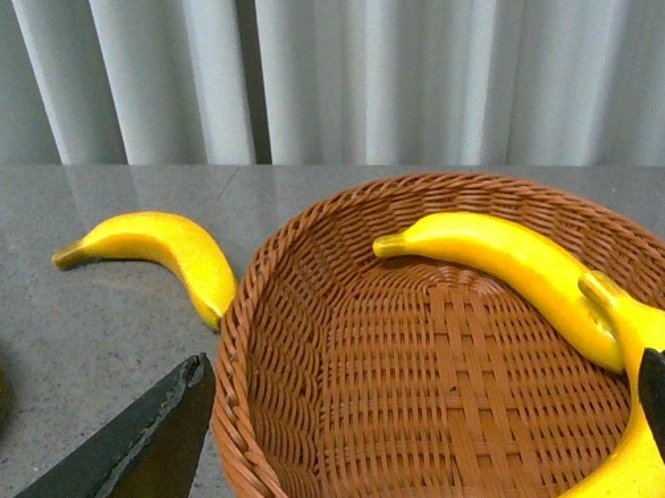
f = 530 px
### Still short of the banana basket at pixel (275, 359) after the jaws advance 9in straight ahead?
no

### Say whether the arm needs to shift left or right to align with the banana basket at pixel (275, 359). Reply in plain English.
To grasp the banana basket at pixel (275, 359), the jaws have to slide left.

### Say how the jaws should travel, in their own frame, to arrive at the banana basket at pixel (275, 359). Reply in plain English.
In the gripper's own frame, the offset from the fingertips to the banana basket at pixel (275, 359) is 2.3in to the left, 4.8in down and 5.3in forward.

